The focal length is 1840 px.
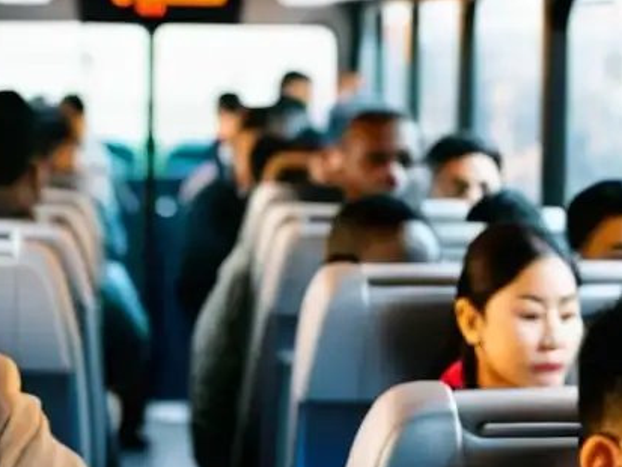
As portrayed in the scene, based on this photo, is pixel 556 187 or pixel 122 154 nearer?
pixel 556 187

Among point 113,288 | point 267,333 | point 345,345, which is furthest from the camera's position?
point 113,288

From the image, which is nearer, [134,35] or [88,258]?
[88,258]

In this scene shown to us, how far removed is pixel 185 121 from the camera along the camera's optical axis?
11.9 m

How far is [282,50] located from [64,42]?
4.99ft

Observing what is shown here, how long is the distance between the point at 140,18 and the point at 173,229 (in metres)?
1.48

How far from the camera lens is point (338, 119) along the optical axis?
34.4 feet

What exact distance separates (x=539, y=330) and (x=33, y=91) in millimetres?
9300

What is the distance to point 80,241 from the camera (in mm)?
5748

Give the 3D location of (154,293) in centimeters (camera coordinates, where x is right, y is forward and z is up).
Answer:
(-89, 1045, -34)

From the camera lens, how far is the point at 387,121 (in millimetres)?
6662

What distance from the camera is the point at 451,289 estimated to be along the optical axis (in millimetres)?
3781

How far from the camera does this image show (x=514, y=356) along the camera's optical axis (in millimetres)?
3488

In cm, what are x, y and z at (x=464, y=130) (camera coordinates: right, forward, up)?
(74, 892, 50)

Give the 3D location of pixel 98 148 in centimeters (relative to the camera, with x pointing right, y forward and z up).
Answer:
(-133, 1147, 53)

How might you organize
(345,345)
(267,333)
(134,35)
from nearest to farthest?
(345,345) < (267,333) < (134,35)

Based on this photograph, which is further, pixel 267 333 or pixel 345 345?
pixel 267 333

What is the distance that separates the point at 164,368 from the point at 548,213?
414 centimetres

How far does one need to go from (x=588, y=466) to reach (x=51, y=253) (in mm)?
2309

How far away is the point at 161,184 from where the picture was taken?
1133 centimetres

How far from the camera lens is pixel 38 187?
6.76 meters

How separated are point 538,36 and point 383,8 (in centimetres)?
456

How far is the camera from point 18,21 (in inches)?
494
